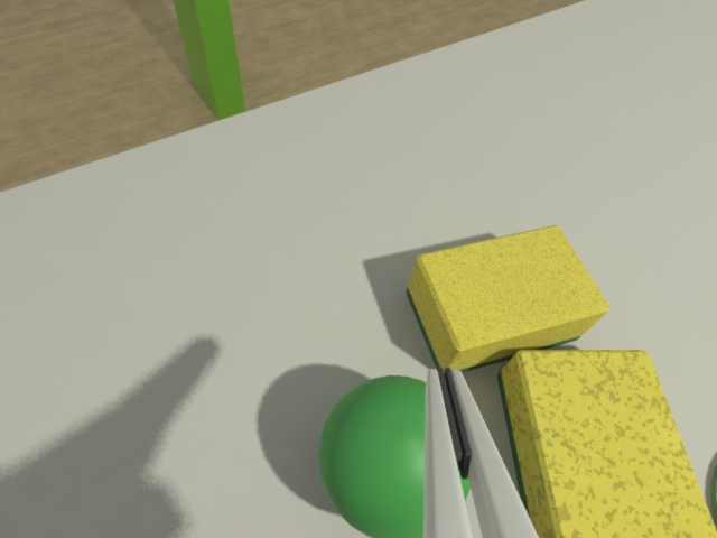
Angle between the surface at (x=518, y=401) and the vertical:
0°
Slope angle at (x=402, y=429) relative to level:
7°
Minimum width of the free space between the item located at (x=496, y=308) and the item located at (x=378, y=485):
2.4 cm
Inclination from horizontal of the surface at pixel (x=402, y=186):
0°
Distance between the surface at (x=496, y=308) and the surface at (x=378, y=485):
11.0 cm
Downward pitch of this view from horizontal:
57°
